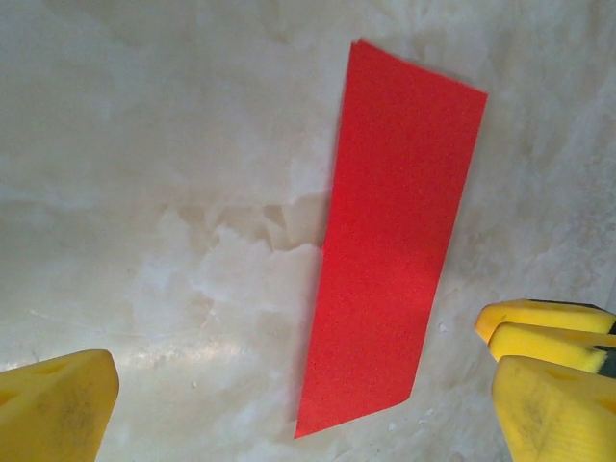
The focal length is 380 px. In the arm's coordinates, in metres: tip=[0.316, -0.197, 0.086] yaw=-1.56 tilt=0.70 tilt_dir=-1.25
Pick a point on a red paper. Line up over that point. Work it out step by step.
Red paper: pixel (409, 125)
Where the gripper would land: (189, 284)
Gap right in the image ≈ 0.125 m
Gap up in the image ≈ 0.062 m
Image right, in the arm's axes = (cos(yaw), sin(yaw)) = (cos(-1.56), sin(-1.56)) = (0.011, -1.000)
Image up, in the arm's axes = (-sin(yaw), cos(yaw)) = (1.000, 0.011)
Move = gap right × image right + gap up × image up = 0.125 × (0.011, -1.000) + 0.062 × (1.000, 0.011) = (0.063, -0.124) m
Target = tip + move = (0.316, -0.197) + (0.063, -0.124) = (0.379, -0.321) m
Distance to move = √(0.063² + (-0.124)²) = 0.139 m
Lined up already (within 0.02 m)? 0.139 ≥ 0.02, so no
